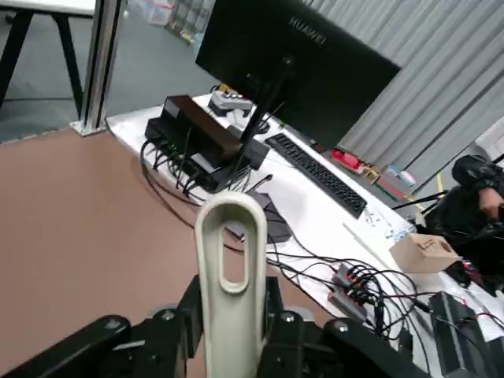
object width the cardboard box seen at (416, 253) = 12.4 cm.
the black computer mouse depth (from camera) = 121.1 cm.
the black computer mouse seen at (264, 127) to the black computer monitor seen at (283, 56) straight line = 39.0 cm.
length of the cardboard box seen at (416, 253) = 20.6 cm.
